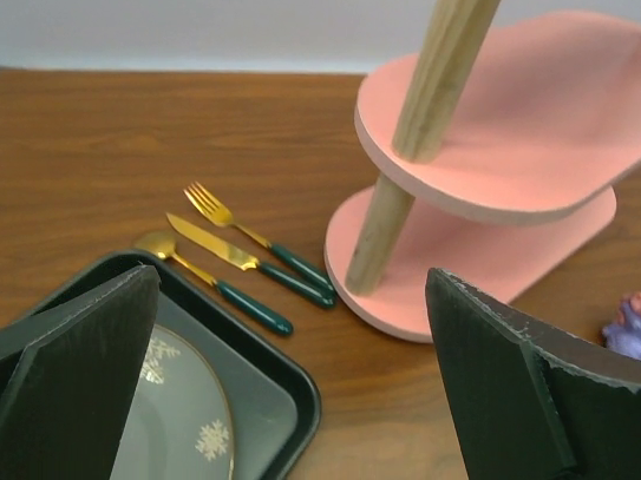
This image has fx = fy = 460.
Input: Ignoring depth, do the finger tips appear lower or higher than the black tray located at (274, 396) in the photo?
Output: higher
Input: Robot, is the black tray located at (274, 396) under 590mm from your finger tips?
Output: yes
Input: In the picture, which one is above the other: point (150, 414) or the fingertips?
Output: the fingertips
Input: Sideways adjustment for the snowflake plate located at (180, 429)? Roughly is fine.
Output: left by 4in
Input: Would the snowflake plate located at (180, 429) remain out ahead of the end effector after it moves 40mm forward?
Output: no
